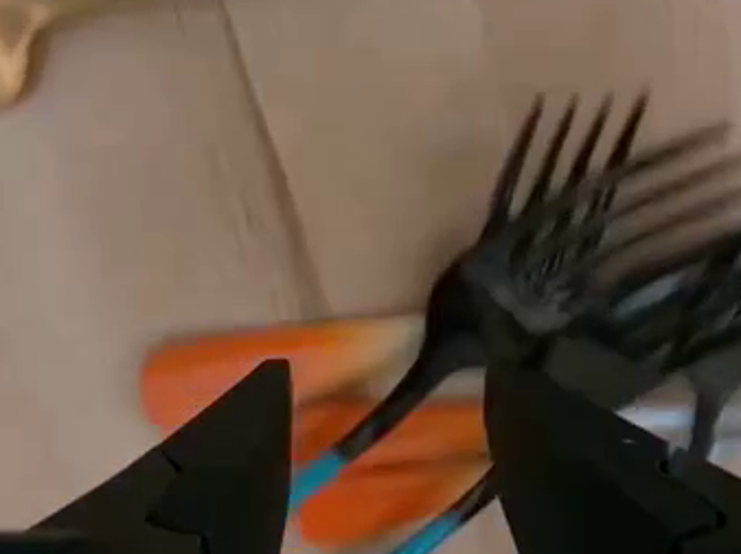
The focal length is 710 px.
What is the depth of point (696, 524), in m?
0.060
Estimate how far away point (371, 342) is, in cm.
15.1
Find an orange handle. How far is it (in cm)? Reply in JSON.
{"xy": [340, 353], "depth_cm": 15.1}
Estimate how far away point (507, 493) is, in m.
0.097
